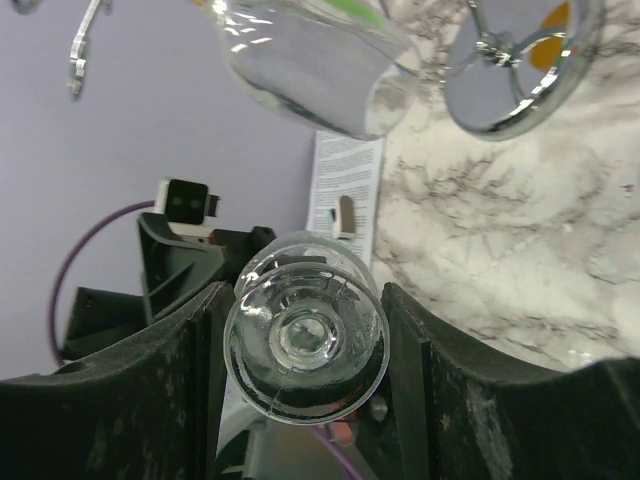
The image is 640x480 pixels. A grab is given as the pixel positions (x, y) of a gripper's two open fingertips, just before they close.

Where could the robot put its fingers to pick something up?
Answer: [[347, 246], [351, 189]]

